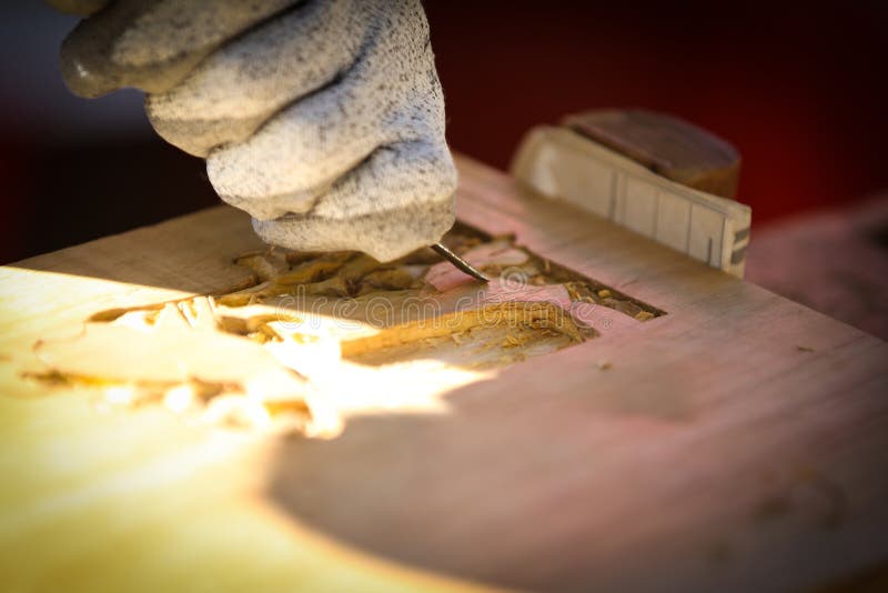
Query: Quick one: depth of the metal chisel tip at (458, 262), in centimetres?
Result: About 40.1 centimetres
